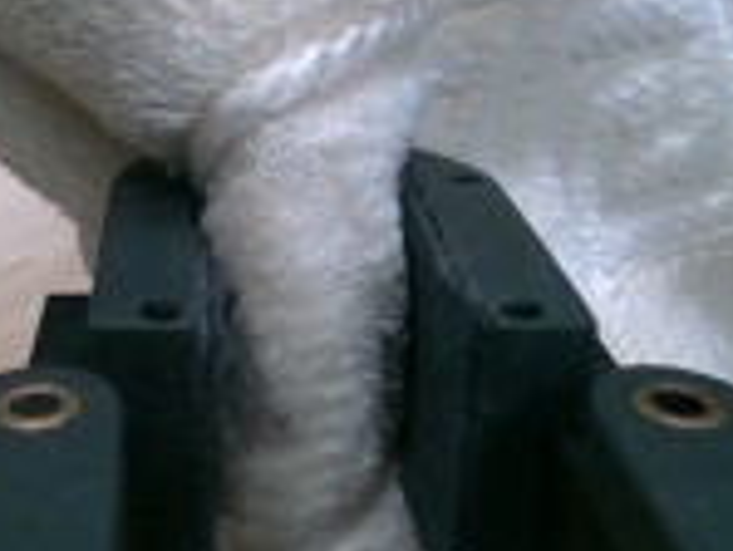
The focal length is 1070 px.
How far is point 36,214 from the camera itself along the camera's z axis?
1.543 ft

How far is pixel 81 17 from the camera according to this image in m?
0.087

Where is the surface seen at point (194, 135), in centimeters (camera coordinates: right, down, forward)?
(-1.5, -1.2, 9.3)

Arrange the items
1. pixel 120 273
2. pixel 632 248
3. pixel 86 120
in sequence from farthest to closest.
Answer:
pixel 632 248 > pixel 86 120 > pixel 120 273

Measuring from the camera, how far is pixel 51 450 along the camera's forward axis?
64 millimetres

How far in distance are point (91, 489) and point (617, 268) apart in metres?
0.084

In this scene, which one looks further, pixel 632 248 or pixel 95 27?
pixel 632 248

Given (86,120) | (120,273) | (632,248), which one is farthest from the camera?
(632,248)

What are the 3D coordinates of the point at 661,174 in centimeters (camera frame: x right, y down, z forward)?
(3.4, -1.2, 13.2)

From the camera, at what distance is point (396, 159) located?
0.325 feet

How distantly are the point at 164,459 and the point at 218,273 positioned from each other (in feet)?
0.063

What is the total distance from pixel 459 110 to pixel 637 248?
0.031 metres

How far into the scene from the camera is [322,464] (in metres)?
0.091

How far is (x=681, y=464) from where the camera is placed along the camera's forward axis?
69mm

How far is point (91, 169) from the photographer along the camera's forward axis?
10.9 centimetres

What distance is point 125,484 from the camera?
0.229ft

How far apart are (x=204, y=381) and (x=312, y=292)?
0.014 m

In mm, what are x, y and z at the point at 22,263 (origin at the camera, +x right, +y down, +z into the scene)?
(-149, -5, 445)

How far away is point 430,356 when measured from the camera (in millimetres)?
89

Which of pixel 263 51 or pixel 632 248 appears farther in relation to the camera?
pixel 632 248
